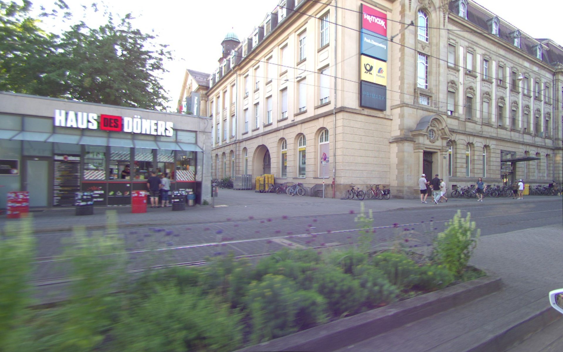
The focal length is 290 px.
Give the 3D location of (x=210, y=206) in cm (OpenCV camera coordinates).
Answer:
(-342, 127, 1344)

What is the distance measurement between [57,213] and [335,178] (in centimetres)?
1756

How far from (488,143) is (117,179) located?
36771mm

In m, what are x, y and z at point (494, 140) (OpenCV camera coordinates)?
(24.43, -4.23, 33.43)

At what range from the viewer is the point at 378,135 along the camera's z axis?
24701mm

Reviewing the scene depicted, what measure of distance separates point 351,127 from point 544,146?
35847 mm

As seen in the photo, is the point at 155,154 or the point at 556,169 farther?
the point at 556,169

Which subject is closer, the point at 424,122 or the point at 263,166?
the point at 424,122

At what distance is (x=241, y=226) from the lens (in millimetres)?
8307

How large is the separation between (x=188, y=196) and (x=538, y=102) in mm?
48428

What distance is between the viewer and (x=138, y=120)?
46.6ft

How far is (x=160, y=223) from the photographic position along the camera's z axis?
28.8 ft

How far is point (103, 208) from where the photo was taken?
12.2 metres

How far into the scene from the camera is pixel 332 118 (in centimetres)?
2313

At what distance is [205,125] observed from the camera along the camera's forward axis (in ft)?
52.5

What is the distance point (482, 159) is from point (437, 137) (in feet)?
37.7

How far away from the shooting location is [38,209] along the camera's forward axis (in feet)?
39.0

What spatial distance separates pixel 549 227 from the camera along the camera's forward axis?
842 cm

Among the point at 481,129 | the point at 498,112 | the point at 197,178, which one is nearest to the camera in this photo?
the point at 197,178

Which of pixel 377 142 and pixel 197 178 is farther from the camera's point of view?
pixel 377 142

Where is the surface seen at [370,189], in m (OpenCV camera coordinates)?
(7.06, 0.87, 23.41)

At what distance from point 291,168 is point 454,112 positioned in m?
17.4

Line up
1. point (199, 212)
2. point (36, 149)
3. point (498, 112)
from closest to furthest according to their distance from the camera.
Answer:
point (199, 212)
point (36, 149)
point (498, 112)
